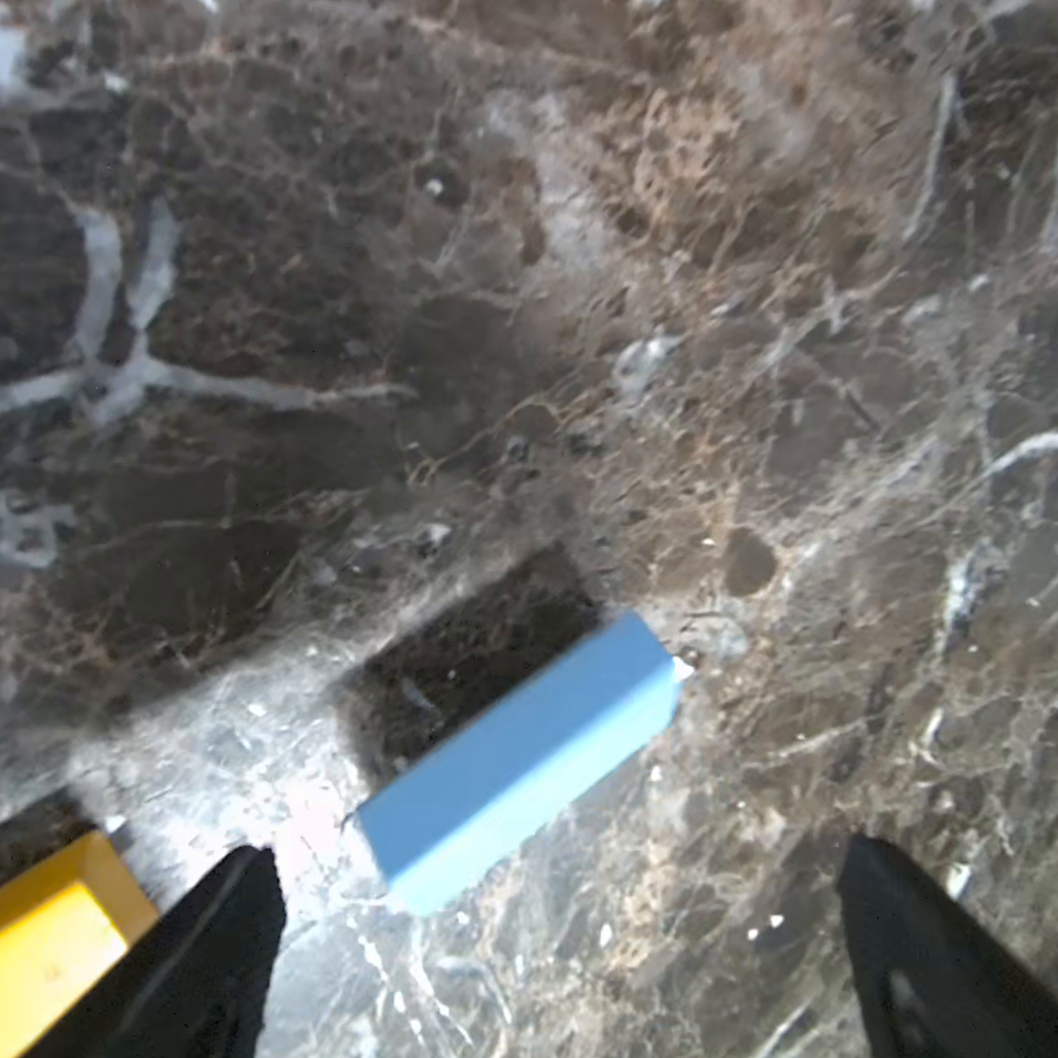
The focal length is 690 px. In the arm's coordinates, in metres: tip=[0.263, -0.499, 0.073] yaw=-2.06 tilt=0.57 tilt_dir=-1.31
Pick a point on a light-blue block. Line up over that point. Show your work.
Light-blue block: pixel (522, 759)
Spot straight below the gripper: (499, 796)
Offset right in the picture ≈ 0.004 m
Offset up in the picture ≈ 0.005 m
Picture right, in the arm's axes = (cos(yaw), sin(yaw)) = (cos(-2.06), sin(-2.06)) = (-0.470, -0.883)
Picture up, in the arm's axes = (-sin(yaw), cos(yaw)) = (0.883, -0.470)
Move = offset right · picture right + offset up · picture up = 0.004 · (-0.470, -0.883) + 0.005 · (0.883, -0.470) = (0.003, -0.006) m
Target = tip + move = (0.263, -0.499) + (0.003, -0.006) = (0.266, -0.505) m
Length of the move = √(0.003² + (-0.006)²) = 0.007 m
Already lined up (within 0.02 m)? 0.007 < 0.02, so yes
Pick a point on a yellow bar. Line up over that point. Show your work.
Yellow bar: pixel (8, 938)
Spot straight below the gripper: (499, 796)
Offset right in the picture ≈ -0.069 m
Offset up in the picture ≈ -0.011 m
Picture right, in the arm's axes = (cos(yaw), sin(yaw)) = (cos(-2.06), sin(-2.06)) = (-0.470, -0.883)
Picture up, in the arm's axes = (-sin(yaw), cos(yaw)) = (0.883, -0.470)
Move = offset right · picture right + offset up · picture up = -0.069 · (-0.470, -0.883) + (-0.011) · (0.883, -0.470) = (0.023, 0.066) m
Target = tip + move = (0.263, -0.499) + (0.023, 0.066) = (0.286, -0.433) m
Length of the move = √(0.023² + 0.066²) = 0.070 m
Already lined up (within 0.02 m)? 0.070 ≥ 0.02, so no
